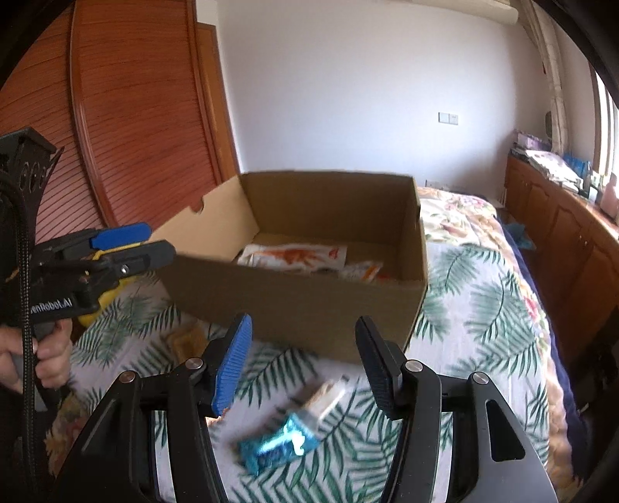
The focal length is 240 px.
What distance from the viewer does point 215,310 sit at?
26.0 cm

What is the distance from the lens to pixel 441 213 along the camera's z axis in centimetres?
98.5

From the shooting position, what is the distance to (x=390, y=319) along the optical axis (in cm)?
16.6

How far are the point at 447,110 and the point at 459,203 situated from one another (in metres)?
0.973

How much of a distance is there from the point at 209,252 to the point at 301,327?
0.214 meters

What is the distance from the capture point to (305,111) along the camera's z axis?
1768 mm

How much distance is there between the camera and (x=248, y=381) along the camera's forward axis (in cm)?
22.2

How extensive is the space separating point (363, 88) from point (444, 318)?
189.3cm

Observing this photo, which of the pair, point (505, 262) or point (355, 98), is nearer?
point (505, 262)

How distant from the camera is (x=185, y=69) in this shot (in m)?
0.808

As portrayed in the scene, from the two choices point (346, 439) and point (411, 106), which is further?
point (411, 106)

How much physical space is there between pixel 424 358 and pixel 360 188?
10.00 inches

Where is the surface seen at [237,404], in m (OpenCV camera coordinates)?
(-0.066, 0.149, 0.200)

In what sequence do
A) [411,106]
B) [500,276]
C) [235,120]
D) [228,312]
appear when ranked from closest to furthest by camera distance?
[228,312] < [500,276] < [411,106] < [235,120]

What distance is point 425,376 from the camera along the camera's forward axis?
66 mm

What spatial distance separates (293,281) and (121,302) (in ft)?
1.226

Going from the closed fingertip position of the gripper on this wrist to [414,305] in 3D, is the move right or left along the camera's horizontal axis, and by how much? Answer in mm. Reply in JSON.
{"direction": "right", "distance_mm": 76}

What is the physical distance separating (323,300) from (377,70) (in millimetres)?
1965

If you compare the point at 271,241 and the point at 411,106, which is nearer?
the point at 271,241

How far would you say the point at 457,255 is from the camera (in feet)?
1.107

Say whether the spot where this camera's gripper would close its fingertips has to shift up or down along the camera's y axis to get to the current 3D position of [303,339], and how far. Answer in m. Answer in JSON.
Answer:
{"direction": "down", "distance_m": 0.047}

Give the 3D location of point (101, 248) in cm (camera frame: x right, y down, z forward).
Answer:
(-17.7, -0.7, 15.4)

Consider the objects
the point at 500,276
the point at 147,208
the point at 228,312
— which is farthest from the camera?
the point at 147,208

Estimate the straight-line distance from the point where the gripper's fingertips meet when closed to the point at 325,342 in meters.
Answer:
0.101

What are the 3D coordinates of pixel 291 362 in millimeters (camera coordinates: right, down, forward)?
(-12, 114, 239)

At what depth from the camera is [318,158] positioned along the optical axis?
2.006m

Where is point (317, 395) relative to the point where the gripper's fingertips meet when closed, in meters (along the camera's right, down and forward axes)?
(0.012, 0.090, 0.062)
